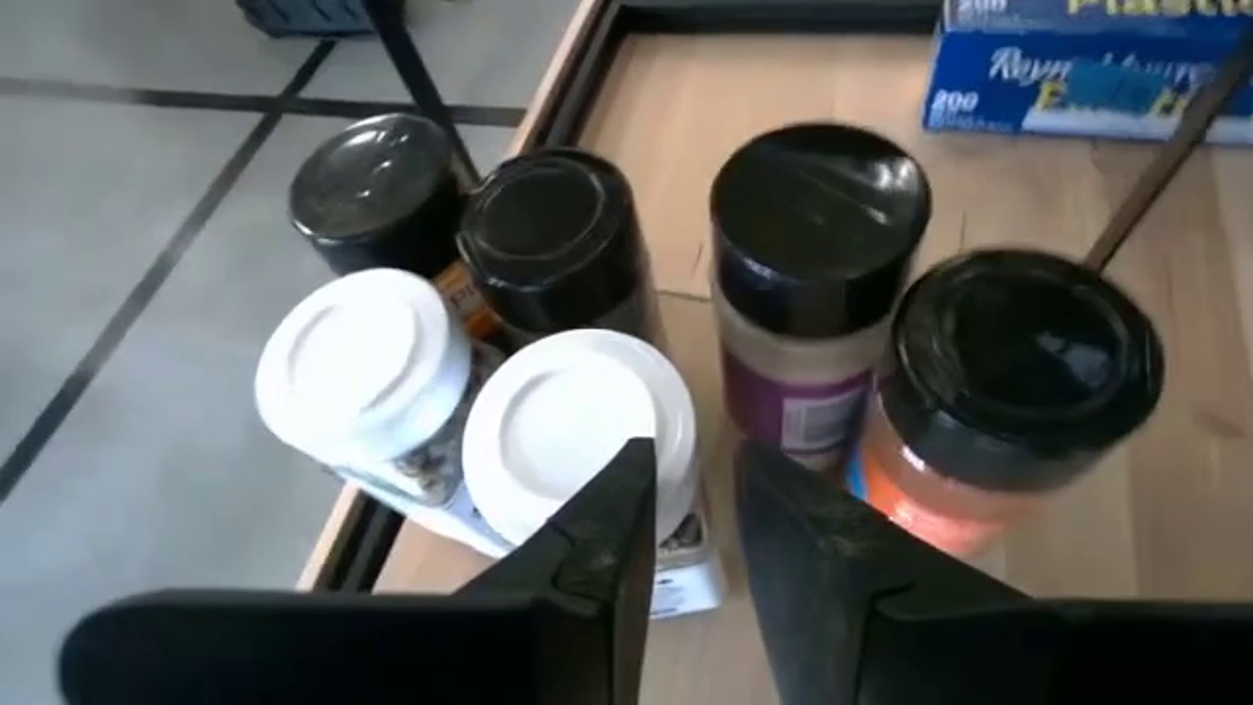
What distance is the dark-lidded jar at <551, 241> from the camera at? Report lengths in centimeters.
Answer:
14.1 cm
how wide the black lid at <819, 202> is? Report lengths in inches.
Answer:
1.6 in
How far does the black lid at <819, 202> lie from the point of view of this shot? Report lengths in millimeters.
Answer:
128 mm
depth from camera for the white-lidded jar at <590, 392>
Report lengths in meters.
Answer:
0.117 m
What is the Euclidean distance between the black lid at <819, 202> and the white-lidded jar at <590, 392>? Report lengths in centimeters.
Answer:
6.0 cm
